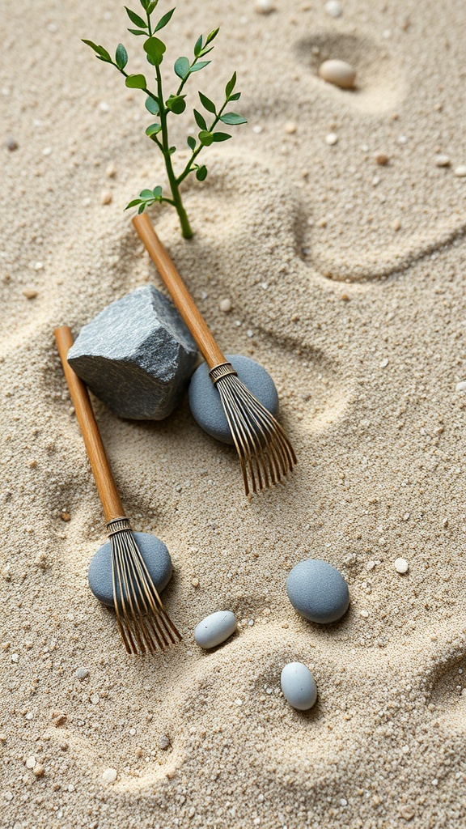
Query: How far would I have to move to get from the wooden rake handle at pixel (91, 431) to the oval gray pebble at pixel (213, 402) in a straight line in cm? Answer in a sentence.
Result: The distance from the wooden rake handle at pixel (91, 431) to the oval gray pebble at pixel (213, 402) is 5.0 cm.
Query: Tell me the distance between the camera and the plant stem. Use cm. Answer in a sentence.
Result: The camera is separated from the plant stem by 42.4 cm.
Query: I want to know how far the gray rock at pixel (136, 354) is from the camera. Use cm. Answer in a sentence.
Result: From the lens, the gray rock at pixel (136, 354) is about 41.1 cm away.
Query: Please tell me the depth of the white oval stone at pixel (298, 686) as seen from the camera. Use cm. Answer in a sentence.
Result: The range from the camera to the white oval stone at pixel (298, 686) is 38.9 cm.
